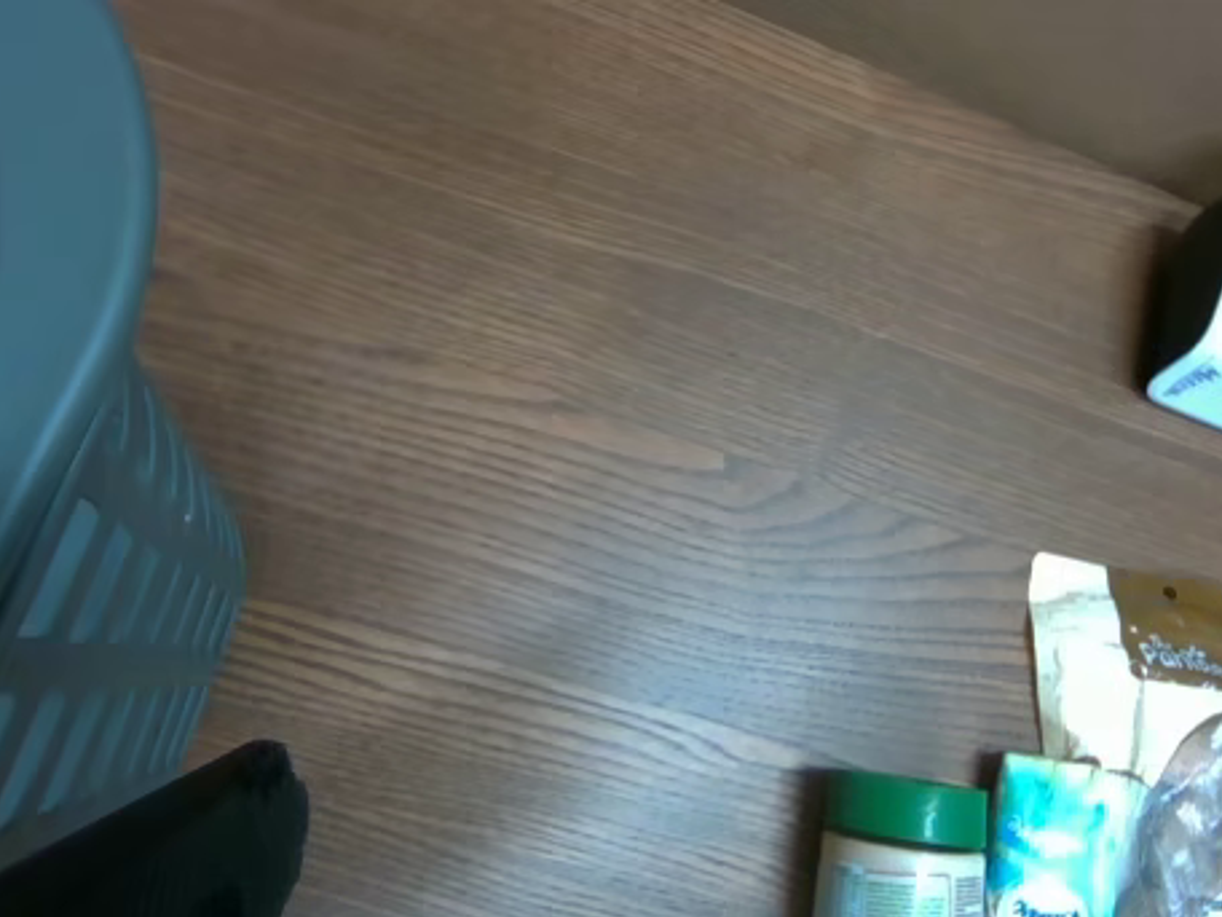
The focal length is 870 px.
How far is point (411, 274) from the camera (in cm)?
40.6
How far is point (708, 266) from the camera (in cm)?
44.6
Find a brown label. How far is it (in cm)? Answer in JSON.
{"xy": [1172, 612], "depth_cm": 45.3}
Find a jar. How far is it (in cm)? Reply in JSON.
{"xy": [899, 902], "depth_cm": 33.3}
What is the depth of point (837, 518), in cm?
43.2
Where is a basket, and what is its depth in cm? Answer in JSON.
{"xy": [36, 202], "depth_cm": 10.6}
